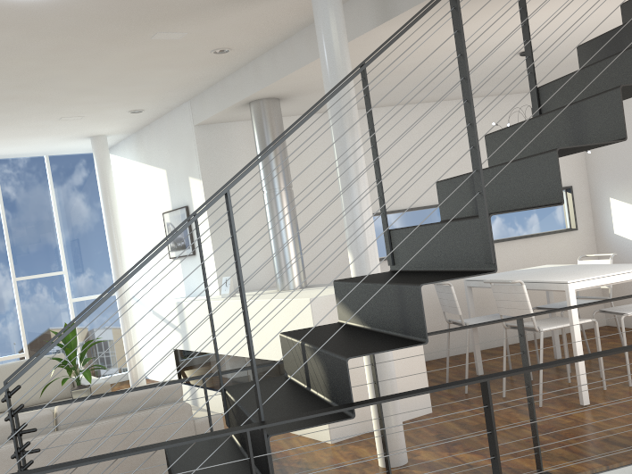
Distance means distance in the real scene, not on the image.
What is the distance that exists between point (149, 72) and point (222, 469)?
345 centimetres

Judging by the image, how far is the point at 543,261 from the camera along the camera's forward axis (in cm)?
706

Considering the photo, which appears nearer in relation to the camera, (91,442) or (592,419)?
(91,442)

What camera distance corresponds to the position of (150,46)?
4663mm

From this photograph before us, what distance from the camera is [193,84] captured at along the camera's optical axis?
229 inches

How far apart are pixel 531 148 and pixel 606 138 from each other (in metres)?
0.46

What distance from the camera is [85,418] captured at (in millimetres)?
3824

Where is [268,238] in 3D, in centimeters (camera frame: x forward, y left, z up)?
(645, 39, -2)

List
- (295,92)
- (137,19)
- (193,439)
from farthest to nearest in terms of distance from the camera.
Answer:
(295,92) > (137,19) > (193,439)

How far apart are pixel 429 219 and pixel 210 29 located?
10.0 ft

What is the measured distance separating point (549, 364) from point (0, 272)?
675 centimetres

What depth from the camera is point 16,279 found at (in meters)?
7.90

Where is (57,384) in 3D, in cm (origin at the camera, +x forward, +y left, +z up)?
(624, 203, -116)

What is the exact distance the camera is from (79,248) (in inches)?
325

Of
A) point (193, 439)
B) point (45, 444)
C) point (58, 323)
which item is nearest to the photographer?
point (193, 439)

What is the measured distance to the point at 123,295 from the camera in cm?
738

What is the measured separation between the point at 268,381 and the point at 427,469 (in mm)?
1201

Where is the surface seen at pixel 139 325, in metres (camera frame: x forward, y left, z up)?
(8.20, 1.82, -0.91)

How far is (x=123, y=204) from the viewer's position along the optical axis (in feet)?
26.6

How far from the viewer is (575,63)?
19.6 feet

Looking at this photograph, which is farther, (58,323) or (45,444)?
(58,323)

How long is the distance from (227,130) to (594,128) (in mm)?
4206

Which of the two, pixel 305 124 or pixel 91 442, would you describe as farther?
pixel 305 124
